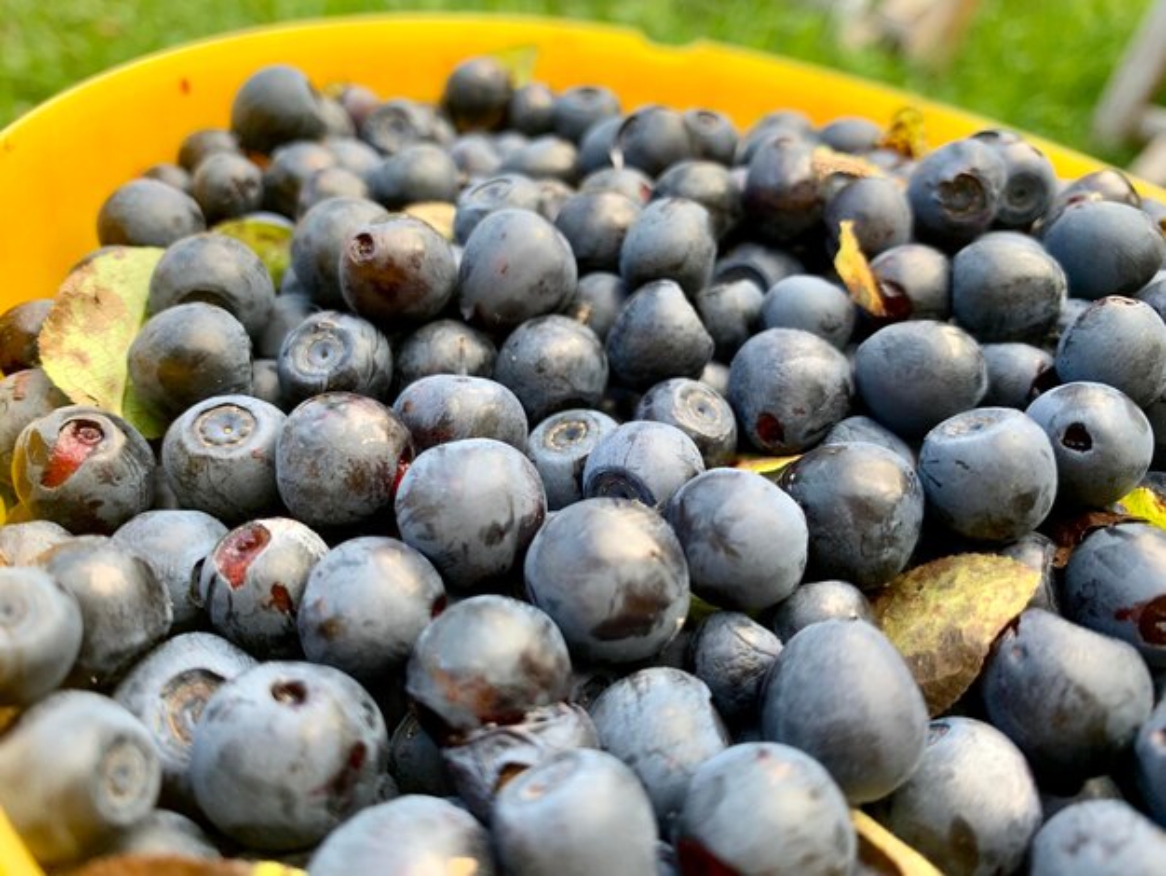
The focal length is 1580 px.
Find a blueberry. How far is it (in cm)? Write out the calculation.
Location: (287, 755)
Opposite edges: (198, 802), (377, 709)
Size in the image = sqrt((377 - 198)**2 + (802 - 709)**2) = 202 px
Real size ~ 1.0 cm
Depth = focal length * real size / size in the image = 1580 * 1.0 / 202 = 7.8 cm
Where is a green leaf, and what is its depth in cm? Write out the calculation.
Location: (101, 330)
Opposite edges: (94, 405), (108, 246)
Size in the image = sqrt((108 - 94)**2 + (405 - 246)**2) = 160 px
Real size ~ 1.1 cm
Depth = focal length * real size / size in the image = 1580 * 1.1 / 160 = 10.9 cm
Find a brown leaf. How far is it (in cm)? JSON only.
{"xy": [952, 617], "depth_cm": 9.2}
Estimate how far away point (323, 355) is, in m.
0.106
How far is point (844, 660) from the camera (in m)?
0.083
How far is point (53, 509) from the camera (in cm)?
9.8
